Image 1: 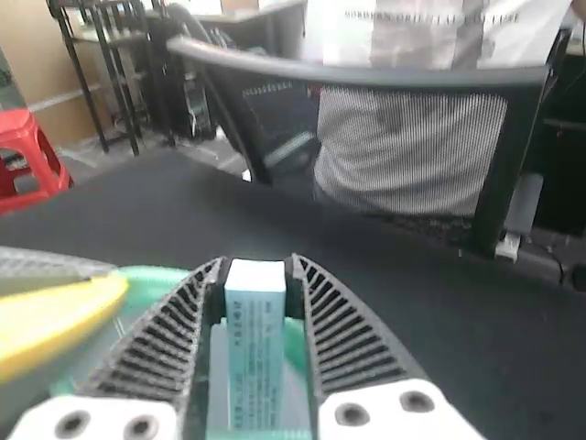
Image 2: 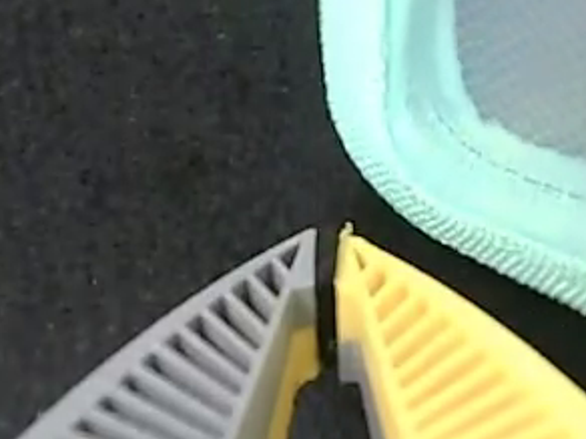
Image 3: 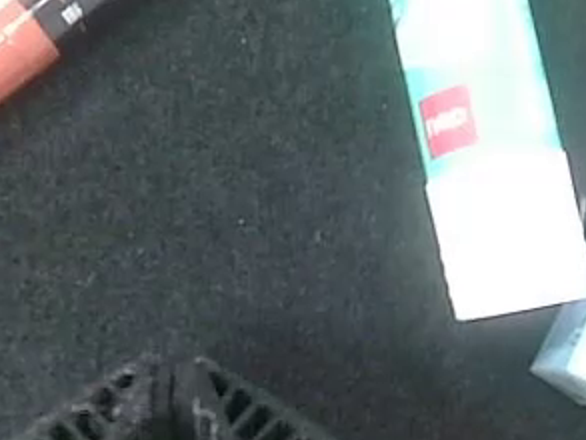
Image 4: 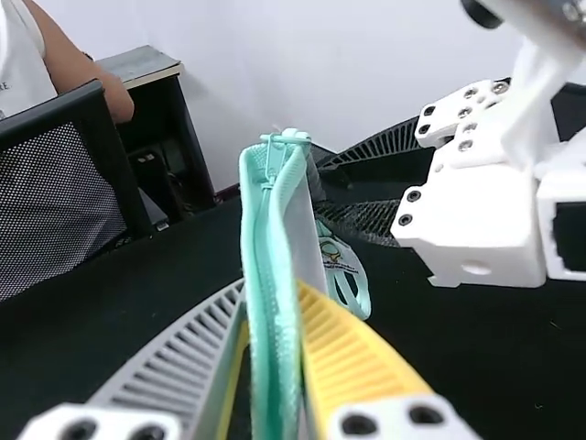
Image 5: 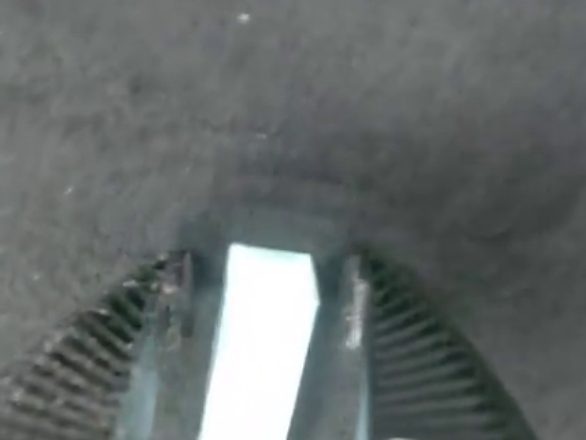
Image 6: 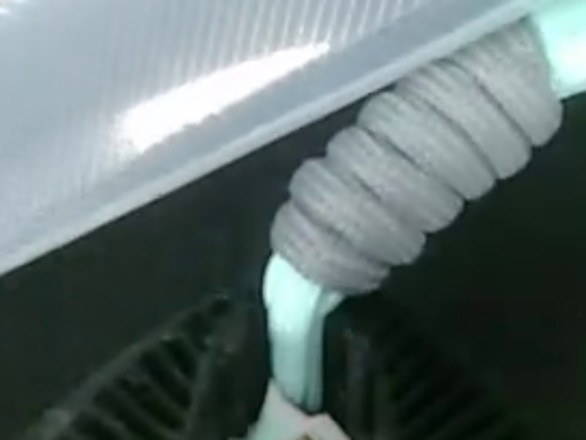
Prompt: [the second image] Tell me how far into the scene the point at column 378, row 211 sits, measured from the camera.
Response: Estimated at 0.168 metres.

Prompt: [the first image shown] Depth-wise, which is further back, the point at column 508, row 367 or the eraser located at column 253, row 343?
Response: The point at column 508, row 367, I'd say.

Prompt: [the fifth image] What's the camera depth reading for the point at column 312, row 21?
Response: About 0.114 metres.

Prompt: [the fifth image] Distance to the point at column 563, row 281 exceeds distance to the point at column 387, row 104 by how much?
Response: Around 0.021 metres deeper.

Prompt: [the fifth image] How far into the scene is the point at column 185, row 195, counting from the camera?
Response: The depth is 0.130 metres.

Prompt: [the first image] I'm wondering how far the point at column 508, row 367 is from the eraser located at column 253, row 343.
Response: Approximately 0.290 metres.

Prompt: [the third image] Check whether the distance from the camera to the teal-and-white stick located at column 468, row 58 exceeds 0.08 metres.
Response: yes

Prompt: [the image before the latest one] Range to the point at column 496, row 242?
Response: The depth is 0.138 metres.

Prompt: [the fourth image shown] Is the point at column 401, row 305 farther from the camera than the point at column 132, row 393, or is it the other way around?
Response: The point at column 401, row 305 is further.

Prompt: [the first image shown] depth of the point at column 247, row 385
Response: Somewhere near 0.143 metres.

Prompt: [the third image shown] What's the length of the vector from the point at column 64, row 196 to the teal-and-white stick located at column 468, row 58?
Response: Around 0.065 metres, point to point.

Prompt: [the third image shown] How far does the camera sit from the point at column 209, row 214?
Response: Depth: 0.142 metres.

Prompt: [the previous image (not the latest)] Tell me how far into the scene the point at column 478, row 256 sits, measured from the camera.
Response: It's 0.139 metres away.

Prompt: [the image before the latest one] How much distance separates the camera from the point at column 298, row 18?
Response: Maybe 0.113 metres.

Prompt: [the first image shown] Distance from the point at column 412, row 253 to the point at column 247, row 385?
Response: About 0.348 metres, straight-line.

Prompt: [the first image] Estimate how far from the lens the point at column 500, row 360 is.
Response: Looks like 0.349 metres.

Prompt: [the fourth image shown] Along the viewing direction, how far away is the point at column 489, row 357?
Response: Somewhere near 0.328 metres.

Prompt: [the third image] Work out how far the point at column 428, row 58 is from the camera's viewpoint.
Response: Its depth is about 0.127 metres.

